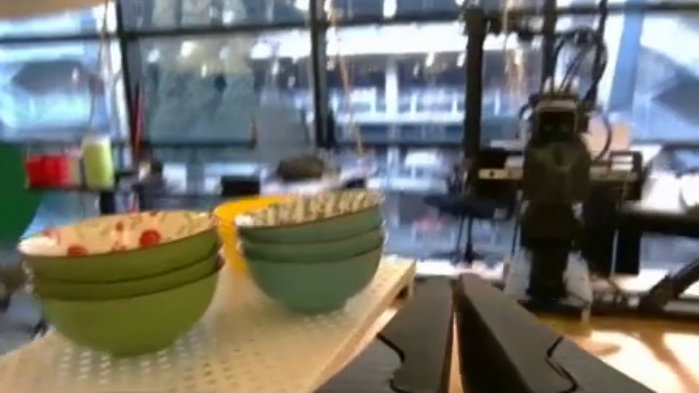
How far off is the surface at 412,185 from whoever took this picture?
3.53 m
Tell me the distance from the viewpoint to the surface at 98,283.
0.30 m
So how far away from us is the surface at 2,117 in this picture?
4.49 m
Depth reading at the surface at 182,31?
3.90 m
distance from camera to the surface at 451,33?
3.35 m
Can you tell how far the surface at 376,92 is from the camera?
3.54 m
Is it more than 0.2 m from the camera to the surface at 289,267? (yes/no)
yes
